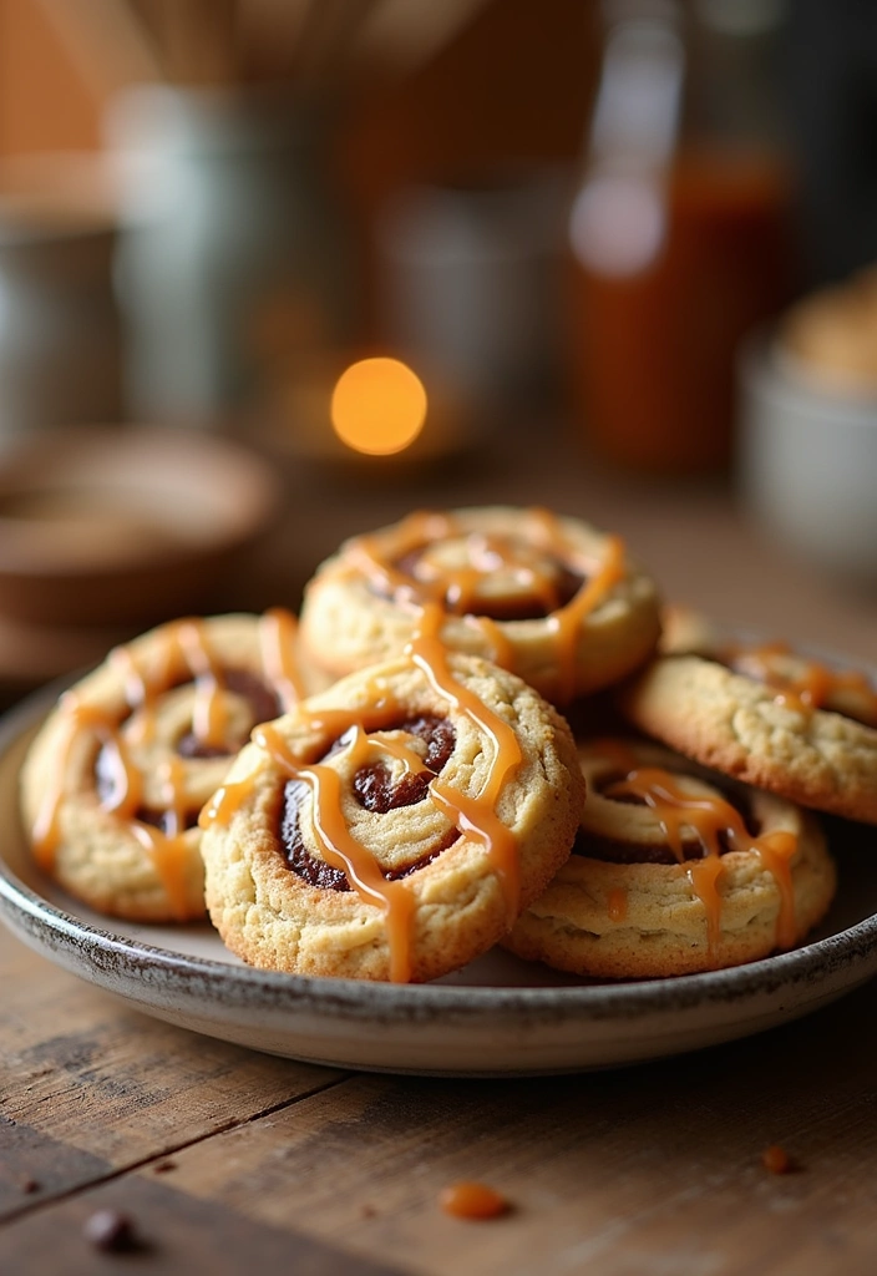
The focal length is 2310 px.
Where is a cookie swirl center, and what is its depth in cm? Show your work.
Position in the image: (374, 793)
Edge pixels: (292, 869), (450, 723)
Apparent size = sqrt((450 - 292)^2 + (869 - 723)^2) = 215 px
Physical size ≈ 4.1 cm
Depth = focal length * physical size / apparent size = 2310 * 4.1 / 215 = 44.1 cm
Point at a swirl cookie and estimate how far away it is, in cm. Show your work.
Position in the image: (393, 820)
Edge pixels: (213, 920), (564, 725)
Apparent size = sqrt((564 - 213)^2 + (920 - 725)^2) = 402 px
Physical size ≈ 7.5 cm
Depth = focal length * physical size / apparent size = 2310 * 7.5 / 402 = 43.1 cm
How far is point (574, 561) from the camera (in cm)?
50.7
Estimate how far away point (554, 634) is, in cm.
46.9
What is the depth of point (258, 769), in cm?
44.5
